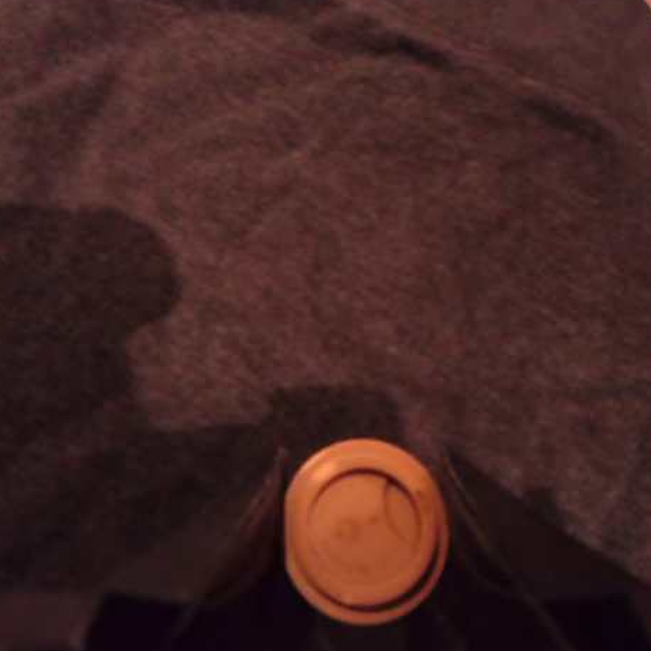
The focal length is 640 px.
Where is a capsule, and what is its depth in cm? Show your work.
Position in the image: (365, 532)
Edges: (366, 439), (366, 624)
Apparent size = 624 - 439 = 185 px
True size ≈ 2.8 cm
Depth = focal length × true size / apparent size = 640 × 2.8 / 185 = 9.7 cm
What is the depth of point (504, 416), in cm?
15.7
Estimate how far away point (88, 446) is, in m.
0.141
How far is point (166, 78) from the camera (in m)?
0.195
